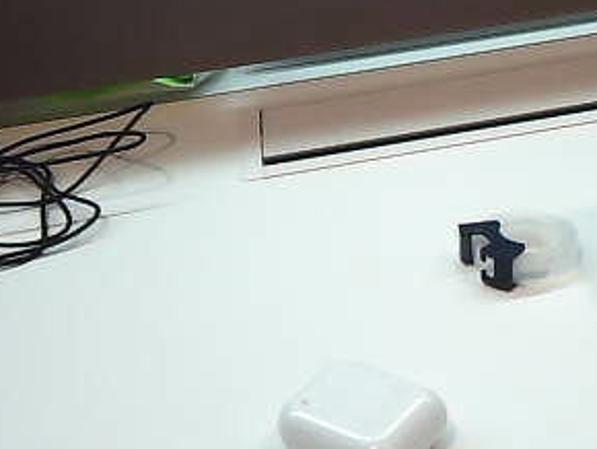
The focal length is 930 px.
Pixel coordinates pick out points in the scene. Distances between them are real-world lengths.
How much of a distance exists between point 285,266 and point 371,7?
29.0 centimetres

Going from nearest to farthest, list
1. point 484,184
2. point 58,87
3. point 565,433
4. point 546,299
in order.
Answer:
point 565,433, point 546,299, point 484,184, point 58,87

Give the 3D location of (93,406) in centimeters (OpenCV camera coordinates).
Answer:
(-8.0, 7.2, 39.3)

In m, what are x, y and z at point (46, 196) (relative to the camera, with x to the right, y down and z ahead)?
(-0.146, -0.017, 0.577)

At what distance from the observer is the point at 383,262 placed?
0.449 m

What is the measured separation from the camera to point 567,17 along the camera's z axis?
699 millimetres

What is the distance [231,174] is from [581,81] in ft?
0.795

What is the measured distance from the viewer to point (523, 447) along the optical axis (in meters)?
0.326

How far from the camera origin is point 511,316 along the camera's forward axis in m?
0.394

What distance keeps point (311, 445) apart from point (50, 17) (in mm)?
452

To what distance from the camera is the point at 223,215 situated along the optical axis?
0.522m

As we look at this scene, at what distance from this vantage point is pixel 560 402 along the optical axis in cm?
34.2

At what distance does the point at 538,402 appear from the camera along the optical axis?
345 millimetres

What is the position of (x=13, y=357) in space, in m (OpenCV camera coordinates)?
(-0.122, 0.057, 0.434)

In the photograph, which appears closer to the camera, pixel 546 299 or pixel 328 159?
pixel 546 299

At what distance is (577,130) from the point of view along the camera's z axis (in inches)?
21.31

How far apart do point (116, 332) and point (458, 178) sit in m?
0.198

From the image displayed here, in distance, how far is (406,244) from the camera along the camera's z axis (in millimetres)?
462

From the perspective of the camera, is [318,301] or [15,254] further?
[15,254]

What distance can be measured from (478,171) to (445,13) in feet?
0.698

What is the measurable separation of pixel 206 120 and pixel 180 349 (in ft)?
0.860

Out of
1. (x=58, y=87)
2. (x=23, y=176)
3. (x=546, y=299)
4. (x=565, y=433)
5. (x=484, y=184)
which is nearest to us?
(x=565, y=433)

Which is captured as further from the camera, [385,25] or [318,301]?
[385,25]
